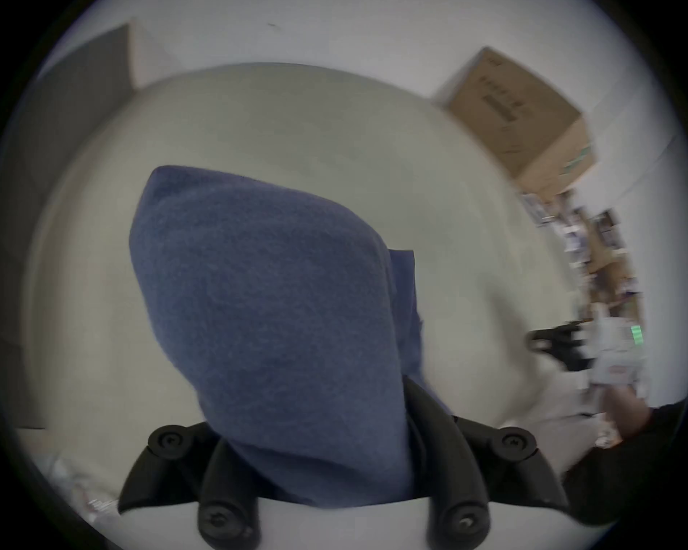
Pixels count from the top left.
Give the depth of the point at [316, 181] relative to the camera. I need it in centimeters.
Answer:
I'd say 26.3 cm.
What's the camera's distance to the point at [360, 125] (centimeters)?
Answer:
Estimated at 36.4 cm.
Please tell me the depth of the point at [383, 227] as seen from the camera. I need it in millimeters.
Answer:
It's about 260 mm away.
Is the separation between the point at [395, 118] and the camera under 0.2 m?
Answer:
Nope.
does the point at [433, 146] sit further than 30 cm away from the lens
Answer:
Yep.
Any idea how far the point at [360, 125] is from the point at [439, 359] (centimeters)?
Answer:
About 45.1 cm.
